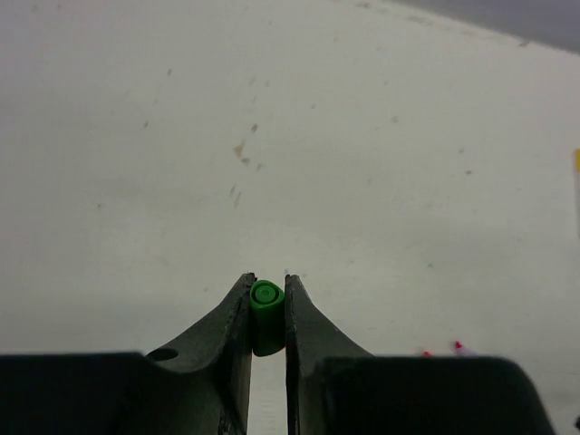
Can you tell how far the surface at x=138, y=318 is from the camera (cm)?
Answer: 31.0 cm
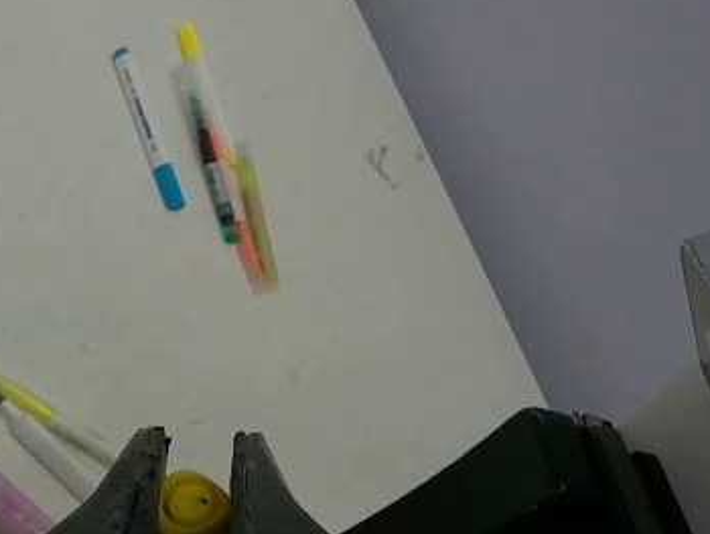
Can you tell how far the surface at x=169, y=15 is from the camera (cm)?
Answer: 60.6 cm
